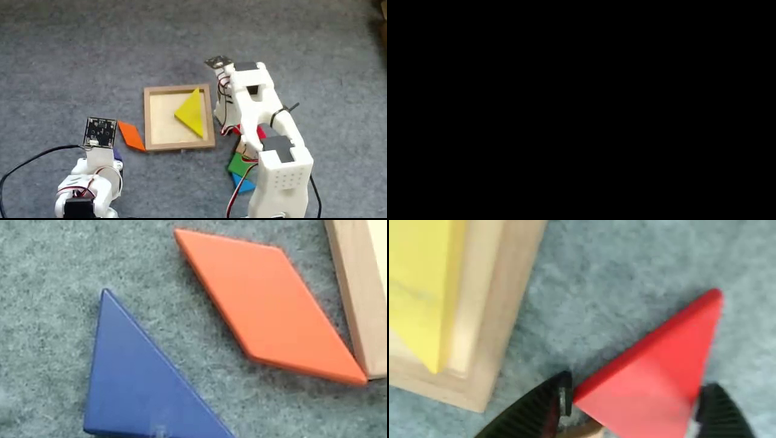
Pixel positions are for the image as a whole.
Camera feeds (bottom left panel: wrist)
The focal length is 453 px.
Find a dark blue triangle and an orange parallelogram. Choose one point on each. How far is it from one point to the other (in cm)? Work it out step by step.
Dark blue triangle: at (143, 391), depth ≈ 13.3 cm
Orange parallelogram: at (269, 305), depth ≈ 13.4 cm
Difference across the image ≈ 4.5 cm
Depth difference = 13.4 - 13.3 = 0.1 cm
Straight-line distance = sqrt(difference across the image^2 + depth difference^2) = sqrt(4.5^2 + 0.1^2) = 4.5 cm
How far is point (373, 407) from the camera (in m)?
0.135
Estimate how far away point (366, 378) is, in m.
0.130
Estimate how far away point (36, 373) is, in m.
0.148
